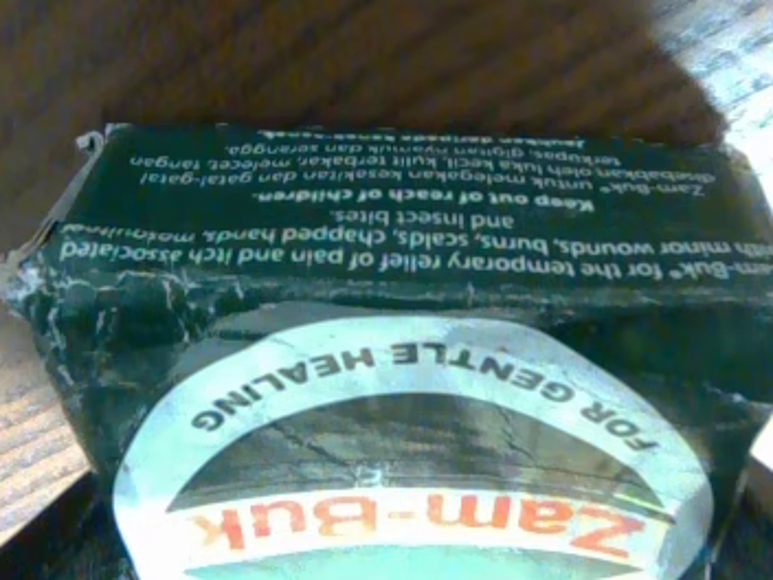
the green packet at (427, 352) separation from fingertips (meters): 0.048
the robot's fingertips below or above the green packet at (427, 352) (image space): below
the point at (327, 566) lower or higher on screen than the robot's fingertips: lower
